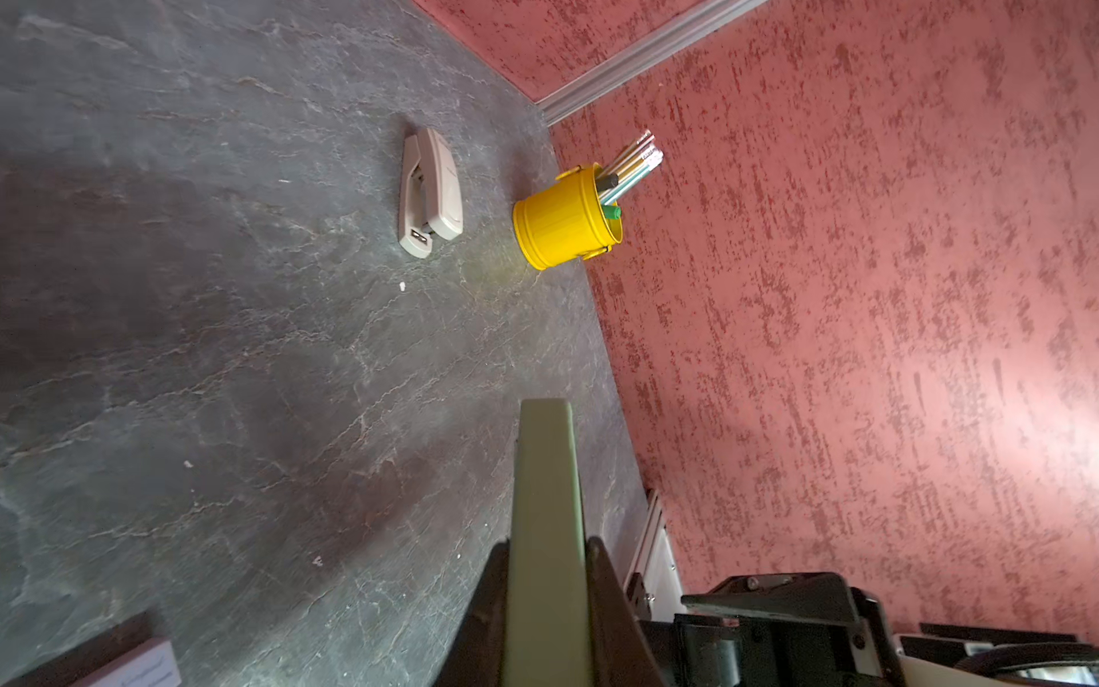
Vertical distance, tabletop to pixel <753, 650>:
7.6 inches
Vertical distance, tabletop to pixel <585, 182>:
4.1 inches
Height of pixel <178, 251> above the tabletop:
0.0 inches
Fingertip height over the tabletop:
6.8 inches
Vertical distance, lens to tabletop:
9.0 inches
